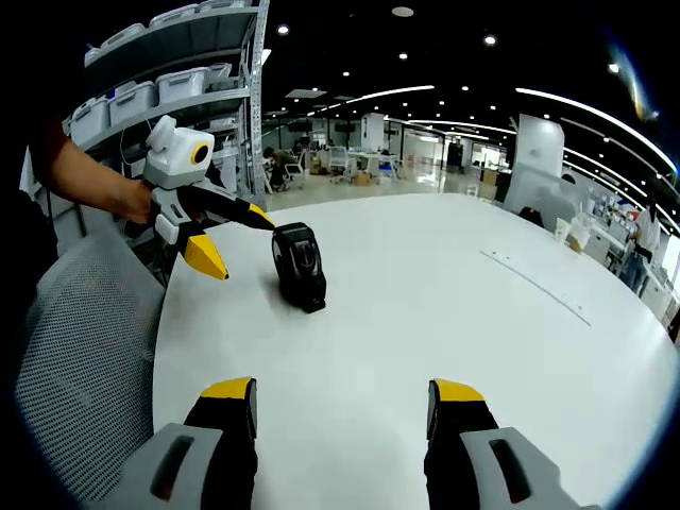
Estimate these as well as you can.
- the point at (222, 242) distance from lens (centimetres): 42.1
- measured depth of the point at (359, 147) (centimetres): 488.5
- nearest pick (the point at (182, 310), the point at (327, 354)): point at (327, 354)
